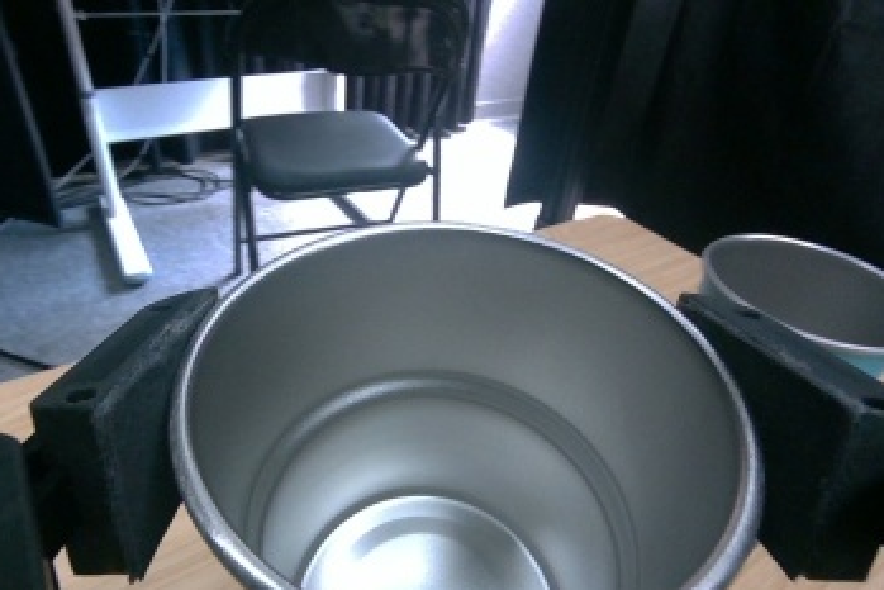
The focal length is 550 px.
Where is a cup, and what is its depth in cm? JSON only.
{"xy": [452, 381], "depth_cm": 10.5}
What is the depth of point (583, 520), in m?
0.10
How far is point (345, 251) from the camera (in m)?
0.09
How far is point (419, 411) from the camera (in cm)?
10.7
